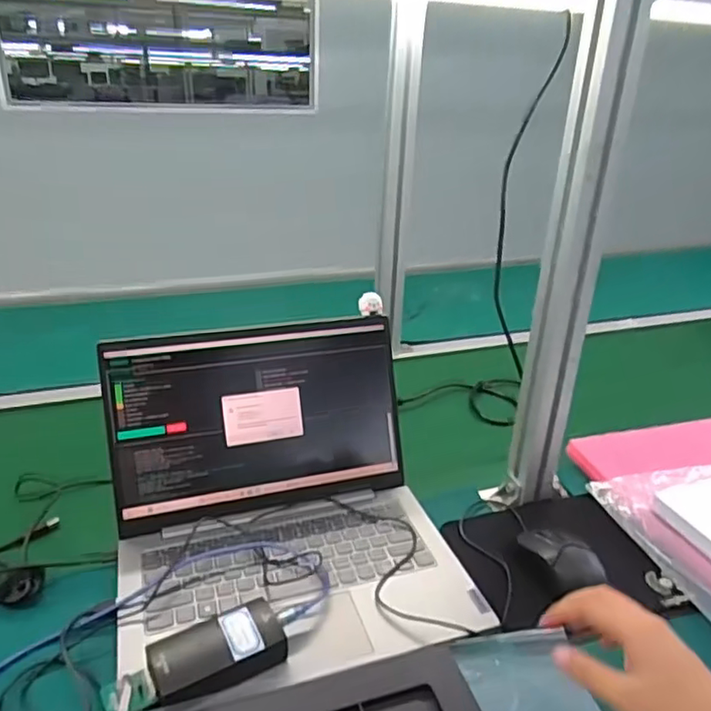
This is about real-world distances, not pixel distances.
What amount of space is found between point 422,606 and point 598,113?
0.477m

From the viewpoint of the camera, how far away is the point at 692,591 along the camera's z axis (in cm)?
60.3

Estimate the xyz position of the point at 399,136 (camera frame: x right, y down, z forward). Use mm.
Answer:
(70, -351, 981)

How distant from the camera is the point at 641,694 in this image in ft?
1.311

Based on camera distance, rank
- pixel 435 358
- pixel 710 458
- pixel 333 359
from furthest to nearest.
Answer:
pixel 435 358 → pixel 333 359 → pixel 710 458

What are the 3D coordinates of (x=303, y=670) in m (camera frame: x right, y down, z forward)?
(-0.043, 0.258, 0.502)

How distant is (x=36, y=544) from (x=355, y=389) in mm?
520

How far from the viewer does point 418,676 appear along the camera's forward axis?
489mm

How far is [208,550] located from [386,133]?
0.696m

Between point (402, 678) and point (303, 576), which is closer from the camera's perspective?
point (402, 678)

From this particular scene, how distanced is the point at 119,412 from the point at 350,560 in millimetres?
285

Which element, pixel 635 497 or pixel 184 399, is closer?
pixel 635 497

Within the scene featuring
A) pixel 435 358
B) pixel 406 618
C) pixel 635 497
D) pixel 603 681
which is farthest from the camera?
pixel 435 358

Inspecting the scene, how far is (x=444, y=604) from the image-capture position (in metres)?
0.579

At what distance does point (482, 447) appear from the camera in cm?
96.9

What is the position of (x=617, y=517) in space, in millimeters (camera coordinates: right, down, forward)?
(299, 185, 700)

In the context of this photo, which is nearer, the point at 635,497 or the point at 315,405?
the point at 635,497

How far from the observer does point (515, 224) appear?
2.938ft

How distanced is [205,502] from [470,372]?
1.836 feet

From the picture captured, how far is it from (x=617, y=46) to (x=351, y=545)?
0.534 meters

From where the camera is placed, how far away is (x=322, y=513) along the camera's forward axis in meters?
0.687

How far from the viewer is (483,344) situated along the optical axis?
3.638ft

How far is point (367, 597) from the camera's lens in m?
0.578
